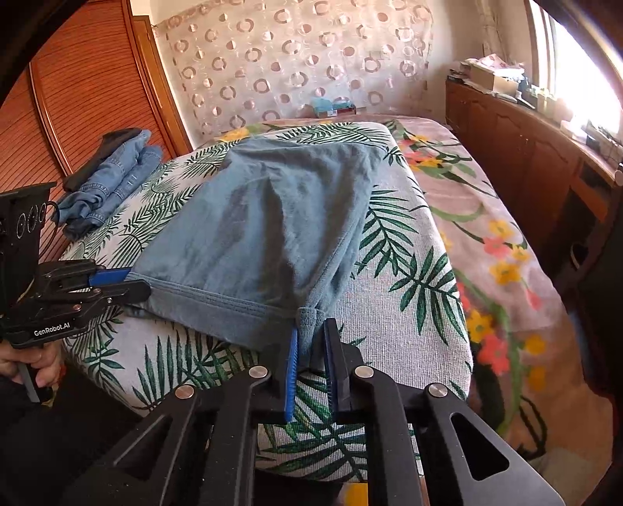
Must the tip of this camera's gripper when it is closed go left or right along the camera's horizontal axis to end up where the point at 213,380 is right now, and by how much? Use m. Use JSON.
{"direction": "left", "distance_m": 0.067}

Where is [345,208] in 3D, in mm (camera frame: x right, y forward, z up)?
(34, 221, 55)

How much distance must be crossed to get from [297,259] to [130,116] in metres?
1.344

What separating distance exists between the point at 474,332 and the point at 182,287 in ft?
1.568

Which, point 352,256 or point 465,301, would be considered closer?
point 352,256

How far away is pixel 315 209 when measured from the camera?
228mm

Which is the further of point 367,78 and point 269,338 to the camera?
point 367,78

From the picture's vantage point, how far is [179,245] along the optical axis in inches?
8.75

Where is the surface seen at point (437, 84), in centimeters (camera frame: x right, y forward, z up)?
(105.4, 135.0, 149.9)

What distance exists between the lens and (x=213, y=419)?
6.4 centimetres

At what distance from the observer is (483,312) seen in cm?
39.1

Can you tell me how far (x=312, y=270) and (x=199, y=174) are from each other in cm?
31.7

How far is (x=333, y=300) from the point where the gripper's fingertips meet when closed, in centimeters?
4.8

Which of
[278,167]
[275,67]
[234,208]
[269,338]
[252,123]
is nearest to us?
[269,338]

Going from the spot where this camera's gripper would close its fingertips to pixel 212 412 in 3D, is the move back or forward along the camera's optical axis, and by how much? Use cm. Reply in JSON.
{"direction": "back", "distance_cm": 6.5}

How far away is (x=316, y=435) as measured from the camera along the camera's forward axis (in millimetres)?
117

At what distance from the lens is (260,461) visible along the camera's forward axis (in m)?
0.108

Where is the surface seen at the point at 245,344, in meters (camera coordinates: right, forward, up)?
(-0.043, 0.155, -0.053)

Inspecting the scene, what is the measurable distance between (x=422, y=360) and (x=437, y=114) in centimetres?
221.3

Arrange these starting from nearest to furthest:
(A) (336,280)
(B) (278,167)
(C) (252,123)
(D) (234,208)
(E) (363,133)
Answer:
1. (A) (336,280)
2. (D) (234,208)
3. (B) (278,167)
4. (E) (363,133)
5. (C) (252,123)

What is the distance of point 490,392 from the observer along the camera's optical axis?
0.295 metres

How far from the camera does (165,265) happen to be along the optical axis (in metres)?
0.204

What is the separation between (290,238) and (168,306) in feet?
0.391

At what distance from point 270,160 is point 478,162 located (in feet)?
5.358

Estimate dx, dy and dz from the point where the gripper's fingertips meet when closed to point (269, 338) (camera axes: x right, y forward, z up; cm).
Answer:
(-2.7, 2.3, -1.0)

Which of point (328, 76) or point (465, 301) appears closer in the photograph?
point (465, 301)

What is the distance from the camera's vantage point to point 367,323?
0.525 ft
